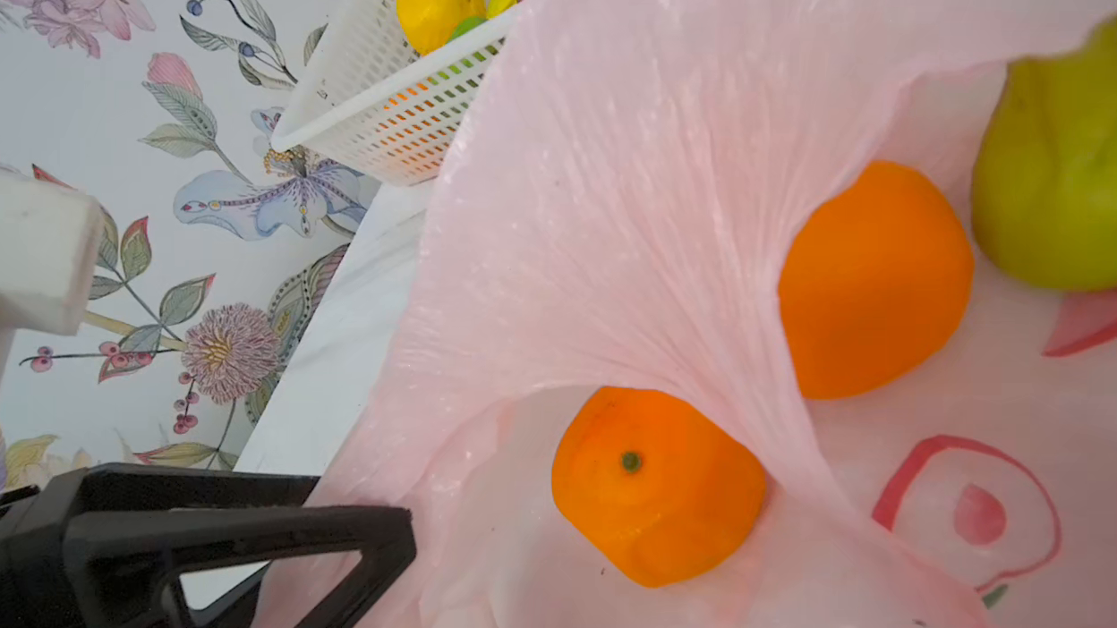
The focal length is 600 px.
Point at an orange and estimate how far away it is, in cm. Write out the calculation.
Position in the image: (653, 479)
Opposite edges: (572, 423), (735, 550)
Apparent size = sqrt((735 - 572)^2 + (550 - 423)^2) = 207 px
Physical size ≈ 7.3 cm
Depth = focal length * physical size / apparent size = 600 * 7.3 / 207 = 21.2 cm
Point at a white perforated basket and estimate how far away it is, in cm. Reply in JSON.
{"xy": [379, 103], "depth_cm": 38.7}
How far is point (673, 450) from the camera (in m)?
0.206
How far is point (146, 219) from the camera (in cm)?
52.0
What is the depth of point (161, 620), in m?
0.124
